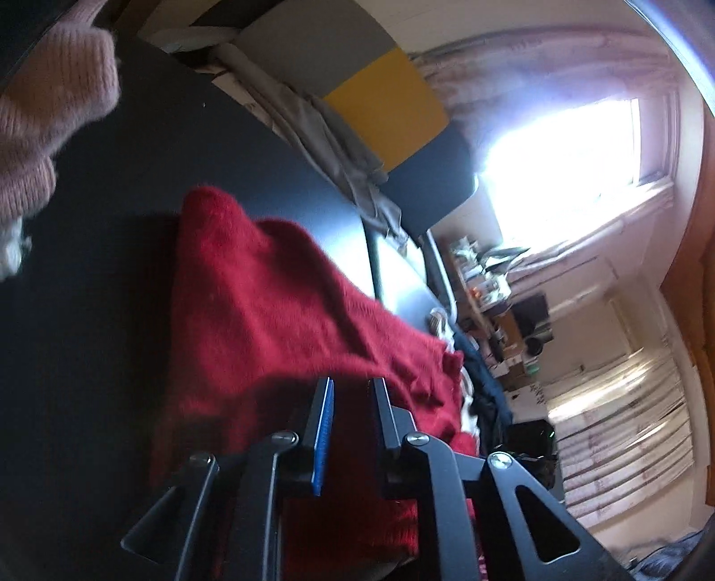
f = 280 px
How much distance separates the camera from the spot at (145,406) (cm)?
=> Roughly 11.1 cm from the viewpoint.
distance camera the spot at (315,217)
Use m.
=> Looks like 0.352 m.
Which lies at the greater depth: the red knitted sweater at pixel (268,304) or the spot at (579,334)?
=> The spot at (579,334) is the more distant one.
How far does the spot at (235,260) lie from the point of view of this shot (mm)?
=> 167 mm or so.
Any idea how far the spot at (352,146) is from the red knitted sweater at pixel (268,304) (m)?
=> I get 0.764 m.
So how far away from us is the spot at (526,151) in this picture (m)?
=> About 1.010 m.
